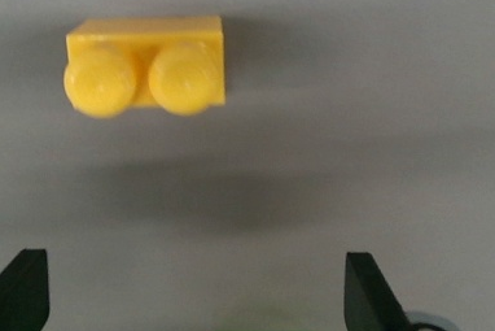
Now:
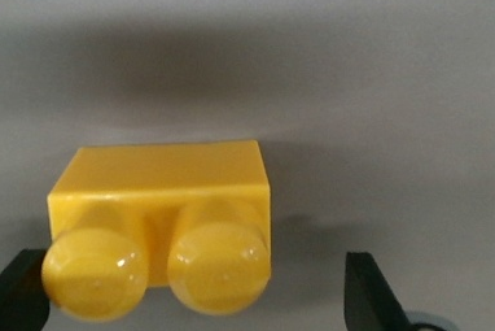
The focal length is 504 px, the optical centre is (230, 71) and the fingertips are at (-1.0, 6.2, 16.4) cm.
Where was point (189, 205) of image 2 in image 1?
[164, 44]
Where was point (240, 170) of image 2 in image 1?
[202, 25]
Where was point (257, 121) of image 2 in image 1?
[221, 1]
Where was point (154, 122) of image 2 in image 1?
[144, 0]
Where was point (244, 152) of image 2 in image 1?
[208, 19]
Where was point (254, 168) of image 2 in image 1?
[213, 24]
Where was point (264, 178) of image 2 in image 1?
[220, 30]
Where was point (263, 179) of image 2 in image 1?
[218, 29]
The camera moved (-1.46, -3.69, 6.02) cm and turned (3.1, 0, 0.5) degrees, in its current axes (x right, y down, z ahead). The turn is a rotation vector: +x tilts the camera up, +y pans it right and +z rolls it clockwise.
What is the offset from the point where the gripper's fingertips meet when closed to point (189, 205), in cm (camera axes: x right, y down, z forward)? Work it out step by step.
Match in image 1: (164, 44)
Lens distortion: small
Corrected for the turn = (164, 44) rotated by (-3.1, 0, -0.5) degrees = (164, 72)
Disparity in y = 72 − 205 = -133 px
Pixels from centre = 72 − 71 = 1 px
Depth = (focal length × move down − pixels from centre × move ahead) / disparity = (504 × (-3.69) − 1 × 6.02) / (-133) = (-1859.76 − 6.02) / (-133) = -1865.78 / (-133) = 14.0 cm
Right of the camera = (x − centre x) × depth / focal length = (189 − 230) × 14.0 / 504 = -1.1 cm
Down from the camera = (y − centre y) × depth / focal length = (205 − 71) × 14.0 / 504 = 3.7 cm
Offset = (right, down, depth) − fingertips = (-1.1, 3.7, 14.0) − (-1.0, 6.2, 16.4) = (-0.1, -2.5, -2.4) cm
Would closing now pinch that exact spot? no
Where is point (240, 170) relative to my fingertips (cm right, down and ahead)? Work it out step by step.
Match in image 1: (202, 25)
Lens distortion: small
Corrected for the turn = (202, 25) rotated by (-3.1, 0, -0.5) degrees = (202, 53)
Disparity in y = 53 − 170 = -117 px
Pixels from centre = 53 − 71 = -18 px
Depth = (focal length × move down − pixels from centre × move ahead) / disparity = (504 × (-3.69) − (-18) × 6.02) / (-117) = (-1859.76 − (-108.36)) / (-117) = -1751.4 / (-117) = 15.0 cm
Right of the camera = (x − centre x) × depth / focal length = (240 − 230) × 15.0 / 504 = 0.3 cm
Down from the camera = (y − centre y) × depth / focal length = (170 − 71) × 15.0 / 504 = 2.9 cm
Offset = (right, down, depth) − fingertips = (0.3, 2.9, 15.0) − (-1.0, 6.2, 16.4) = (1.3, -3.3, -1.4) cm
Would closing now pinch that exact spot? no
